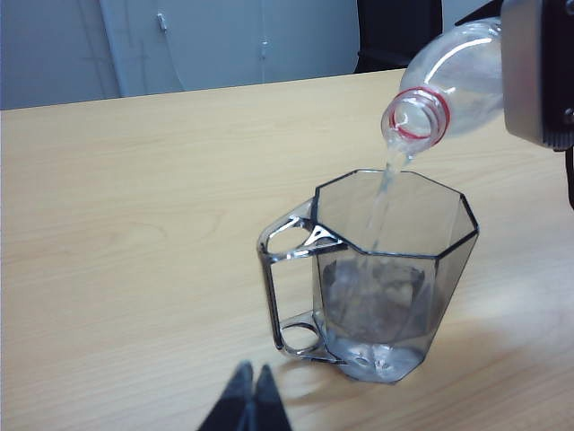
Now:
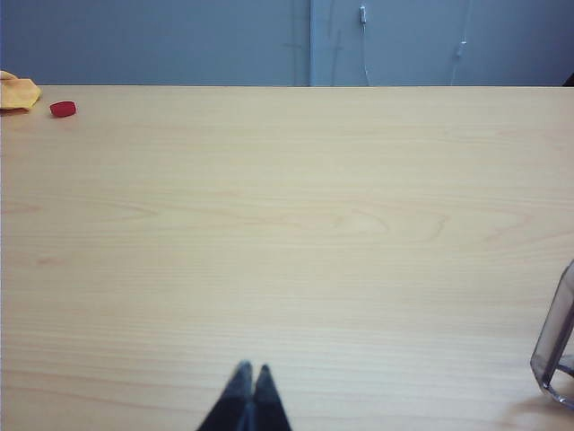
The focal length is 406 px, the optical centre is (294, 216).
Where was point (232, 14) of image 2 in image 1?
[12, 31]
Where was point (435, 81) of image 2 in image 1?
[248, 81]
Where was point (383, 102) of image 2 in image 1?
[170, 109]
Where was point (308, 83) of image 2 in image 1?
[119, 96]
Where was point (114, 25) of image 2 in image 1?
out of view
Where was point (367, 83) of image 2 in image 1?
[183, 89]
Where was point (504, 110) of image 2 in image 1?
[281, 104]
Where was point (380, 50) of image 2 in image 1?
[188, 56]
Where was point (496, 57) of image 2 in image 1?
[296, 54]
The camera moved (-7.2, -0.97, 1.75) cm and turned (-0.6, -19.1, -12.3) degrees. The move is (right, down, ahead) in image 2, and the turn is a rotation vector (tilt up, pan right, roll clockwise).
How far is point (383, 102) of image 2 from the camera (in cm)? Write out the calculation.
Match in image 1: (170, 109)
Lens distortion: small
Without the rotation = (170, 109) rotated by (0.6, 19.1, 12.3) degrees = (333, 99)
Shift in x = 333 - 383 = -50 px
Pixels from centre = 333 - 294 = 39 px
Depth = (focal length × move right - pixels from centre × move ahead) / shift = (406 × (-7.2) - 39 × 1.75) / (-50) = (-2923.2 - 68.25) / (-50) = -2991.45 / (-50) = 59.8 cm
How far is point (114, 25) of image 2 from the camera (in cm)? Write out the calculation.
Match in image 1: out of view, so can't triangulate
Estimated depth ≈ 169.9 cm
